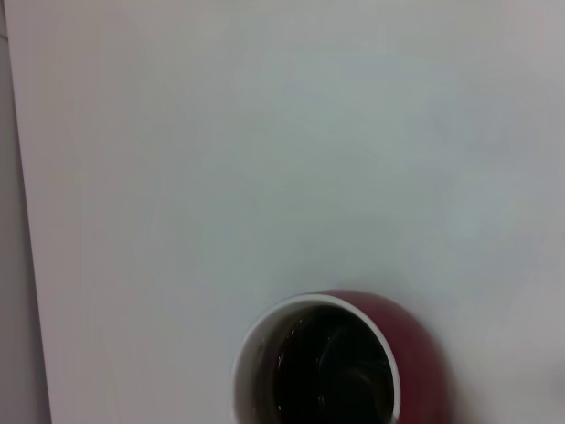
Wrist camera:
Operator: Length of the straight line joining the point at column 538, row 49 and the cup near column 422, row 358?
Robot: 0.18m
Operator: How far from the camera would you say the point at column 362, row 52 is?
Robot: 0.35m
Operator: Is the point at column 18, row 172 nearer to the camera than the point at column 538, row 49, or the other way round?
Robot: the point at column 538, row 49
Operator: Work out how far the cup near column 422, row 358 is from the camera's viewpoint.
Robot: 0.30m
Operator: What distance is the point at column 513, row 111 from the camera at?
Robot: 0.30m
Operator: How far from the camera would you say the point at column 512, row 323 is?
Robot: 0.28m
